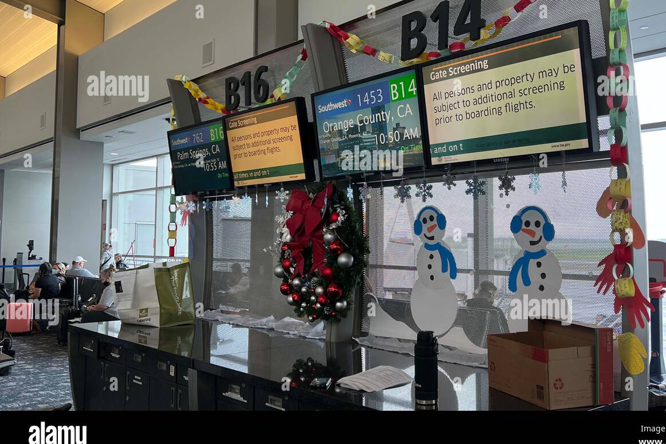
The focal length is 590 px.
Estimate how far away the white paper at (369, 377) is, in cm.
259.6
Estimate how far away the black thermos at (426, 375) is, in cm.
228.1
